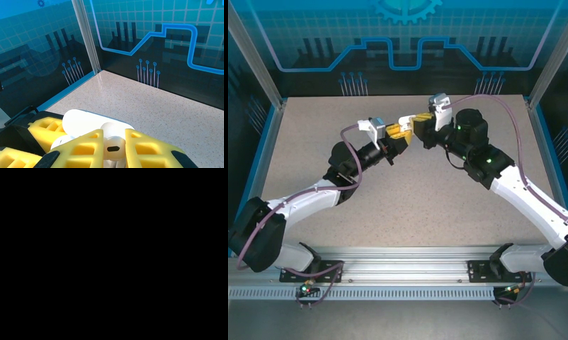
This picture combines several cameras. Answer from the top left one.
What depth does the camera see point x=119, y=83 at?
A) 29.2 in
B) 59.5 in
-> A)
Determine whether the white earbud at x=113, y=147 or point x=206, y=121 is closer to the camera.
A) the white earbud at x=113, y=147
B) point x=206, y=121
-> A)
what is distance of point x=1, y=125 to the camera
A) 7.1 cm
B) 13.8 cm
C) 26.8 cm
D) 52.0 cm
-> B)
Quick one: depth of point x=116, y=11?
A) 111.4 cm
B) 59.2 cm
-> B)
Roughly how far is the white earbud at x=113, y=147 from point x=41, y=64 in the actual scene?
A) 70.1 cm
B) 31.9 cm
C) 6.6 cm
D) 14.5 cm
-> A)
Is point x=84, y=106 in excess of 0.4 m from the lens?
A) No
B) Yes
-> B)
